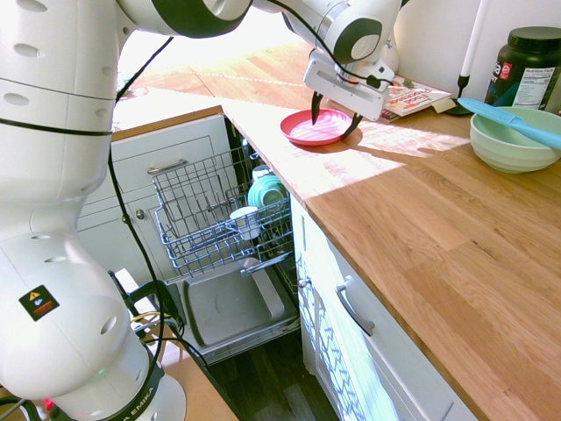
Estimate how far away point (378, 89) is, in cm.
72.3
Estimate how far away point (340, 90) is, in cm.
77.9
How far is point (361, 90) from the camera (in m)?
0.76
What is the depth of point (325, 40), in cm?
60.7
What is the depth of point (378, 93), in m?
0.73
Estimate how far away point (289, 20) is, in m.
0.64
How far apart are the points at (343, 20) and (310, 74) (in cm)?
21.8
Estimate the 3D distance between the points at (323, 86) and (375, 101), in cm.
12.6
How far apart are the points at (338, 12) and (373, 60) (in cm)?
14.7
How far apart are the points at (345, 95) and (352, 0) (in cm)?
21.4
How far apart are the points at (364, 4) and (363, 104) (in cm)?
22.0
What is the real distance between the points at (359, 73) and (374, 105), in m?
0.09
